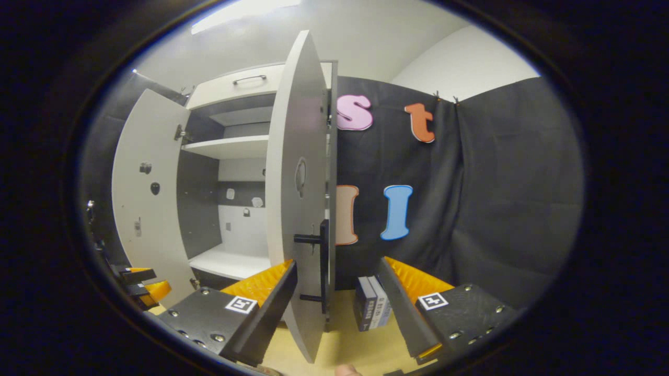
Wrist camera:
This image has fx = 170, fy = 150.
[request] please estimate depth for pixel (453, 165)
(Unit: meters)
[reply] Roughly 0.657 m from the viewpoint.
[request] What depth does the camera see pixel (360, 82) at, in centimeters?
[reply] About 76.4 cm.
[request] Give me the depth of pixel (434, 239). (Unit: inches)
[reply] Its depth is about 28.4 in.
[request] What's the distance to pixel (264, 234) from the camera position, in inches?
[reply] Looks like 26.8 in.
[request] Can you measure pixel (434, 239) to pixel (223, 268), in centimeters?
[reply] Straight line: 93.6 cm.
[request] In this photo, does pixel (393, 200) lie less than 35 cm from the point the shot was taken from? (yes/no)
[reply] no
